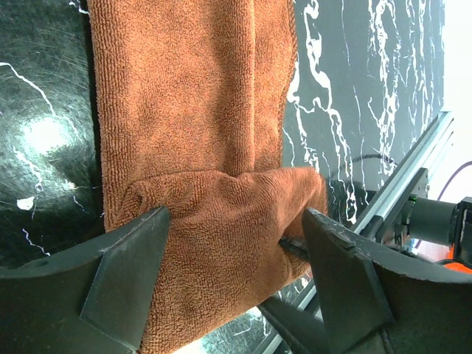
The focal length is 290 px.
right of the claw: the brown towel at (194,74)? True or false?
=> False.
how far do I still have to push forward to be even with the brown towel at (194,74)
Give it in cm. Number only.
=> 6.7
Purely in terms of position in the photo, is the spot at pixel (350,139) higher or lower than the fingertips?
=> Higher.
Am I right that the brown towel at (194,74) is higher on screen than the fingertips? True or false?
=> True.
